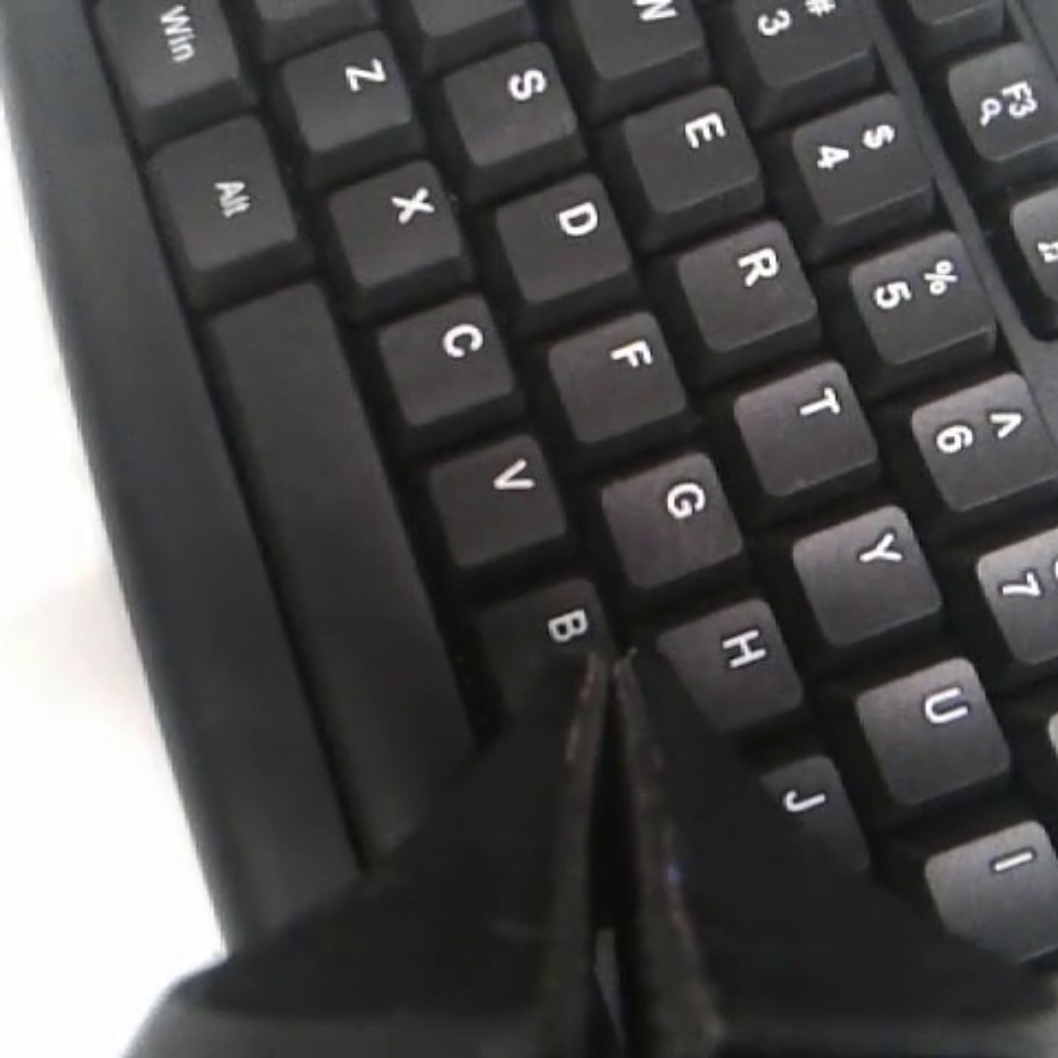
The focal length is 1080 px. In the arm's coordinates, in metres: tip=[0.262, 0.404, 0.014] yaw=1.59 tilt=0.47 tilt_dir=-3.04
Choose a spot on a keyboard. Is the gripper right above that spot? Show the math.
Keyboard: pixel (810, 351)
Spot straight below the gripper: (609, 782)
Offset right in the picture ≈ 0.024 m
Offset up in the picture ≈ 0.053 m
Picture right, in the arm's axes = (cos(yaw), sin(yaw)) = (cos(1.59), sin(1.59)) = (-0.019, 1.000)
Picture up, in the arm's axes = (-sin(yaw), cos(yaw)) = (-1.000, -0.019)
Move = offset right × picture right + offset up × picture up = 0.024 × (-0.019, 1.000) + 0.053 × (-1.000, -0.019) = (-0.053, 0.023) m
New position = tip + move = (0.262, 0.404) + (-0.053, 0.023) = (0.209, 0.427) m
Length of the move = √((-0.053)² + 0.023²) = 0.058 m
Lined up (within 0.02 m)? 0.058 ≥ 0.02, so no
